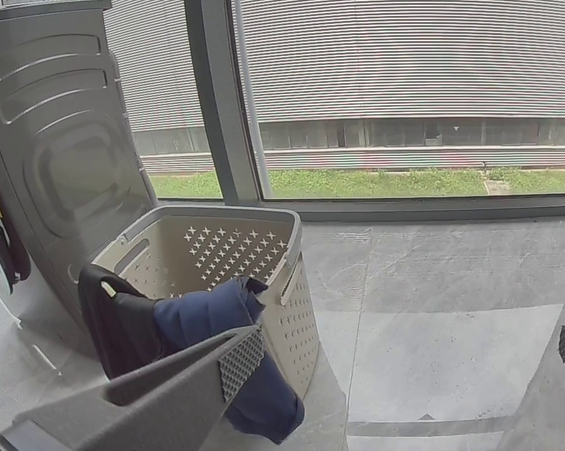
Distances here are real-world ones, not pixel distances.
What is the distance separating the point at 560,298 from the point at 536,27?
86.4cm

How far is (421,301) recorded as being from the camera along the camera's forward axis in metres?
0.806

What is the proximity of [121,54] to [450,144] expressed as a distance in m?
1.351

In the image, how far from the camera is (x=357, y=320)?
0.819m

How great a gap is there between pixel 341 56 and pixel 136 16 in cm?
82.1

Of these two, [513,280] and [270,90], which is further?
[270,90]

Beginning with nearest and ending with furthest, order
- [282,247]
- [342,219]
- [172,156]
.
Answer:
[282,247] → [342,219] → [172,156]

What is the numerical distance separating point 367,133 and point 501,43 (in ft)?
1.844

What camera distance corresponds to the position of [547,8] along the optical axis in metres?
0.610

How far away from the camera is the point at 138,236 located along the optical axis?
726mm

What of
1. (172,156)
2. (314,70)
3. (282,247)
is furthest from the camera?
(172,156)

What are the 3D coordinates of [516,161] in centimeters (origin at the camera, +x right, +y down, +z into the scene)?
(83.5, -21.6, 93.6)

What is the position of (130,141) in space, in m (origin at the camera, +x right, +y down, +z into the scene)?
(-0.432, -0.214, 0.891)

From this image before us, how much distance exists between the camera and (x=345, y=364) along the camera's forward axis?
2.373 ft

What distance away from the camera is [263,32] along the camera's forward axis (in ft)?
3.272

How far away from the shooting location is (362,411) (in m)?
0.617

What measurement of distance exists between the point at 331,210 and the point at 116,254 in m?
0.759

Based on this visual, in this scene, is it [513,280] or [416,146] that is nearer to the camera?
[513,280]

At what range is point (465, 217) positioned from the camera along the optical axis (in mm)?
1033

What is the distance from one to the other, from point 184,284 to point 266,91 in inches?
27.41

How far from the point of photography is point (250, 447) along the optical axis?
61.7cm

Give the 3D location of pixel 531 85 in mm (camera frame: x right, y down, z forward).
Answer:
(800, -461, 768)

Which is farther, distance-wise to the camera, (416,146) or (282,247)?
(416,146)
